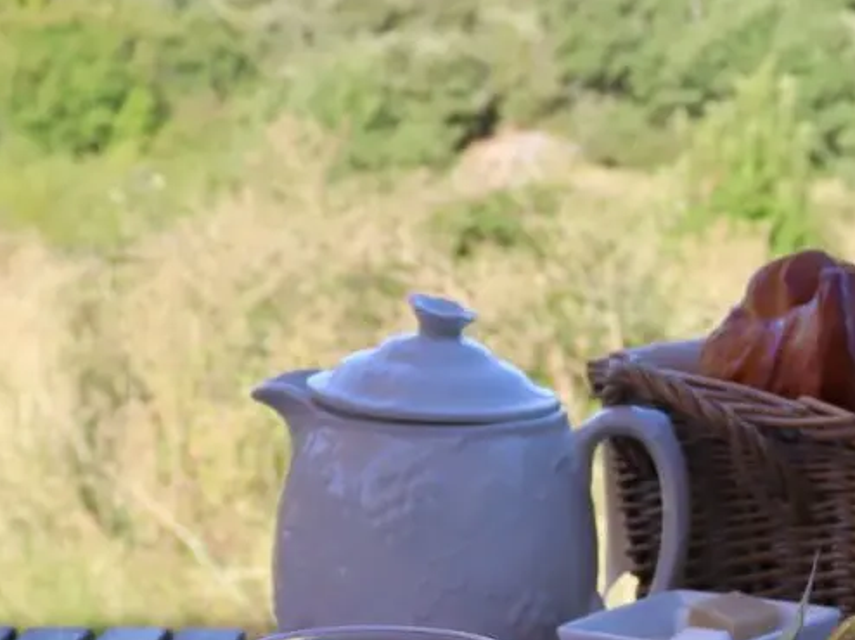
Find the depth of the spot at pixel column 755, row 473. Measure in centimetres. ~122.8 cm
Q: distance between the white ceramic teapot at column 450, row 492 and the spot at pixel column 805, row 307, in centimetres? ~17.1 cm
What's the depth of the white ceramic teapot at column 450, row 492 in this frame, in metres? ~1.190 m
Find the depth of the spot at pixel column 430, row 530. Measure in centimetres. ~119.1 cm
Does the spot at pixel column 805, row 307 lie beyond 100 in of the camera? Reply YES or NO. NO
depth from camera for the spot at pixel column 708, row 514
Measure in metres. ~1.263 m
